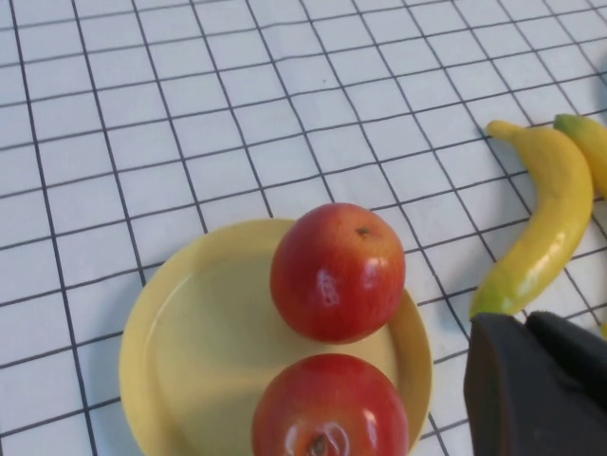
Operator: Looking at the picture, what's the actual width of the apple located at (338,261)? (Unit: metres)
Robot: 0.073 metres
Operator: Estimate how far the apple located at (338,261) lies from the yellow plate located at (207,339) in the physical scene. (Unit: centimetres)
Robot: 11.8 centimetres
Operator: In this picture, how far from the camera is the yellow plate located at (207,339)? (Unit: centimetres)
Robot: 35.9 centimetres
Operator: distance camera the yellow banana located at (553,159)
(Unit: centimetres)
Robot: 40.3 centimetres
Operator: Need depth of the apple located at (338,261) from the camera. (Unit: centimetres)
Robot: 28.7 centimetres
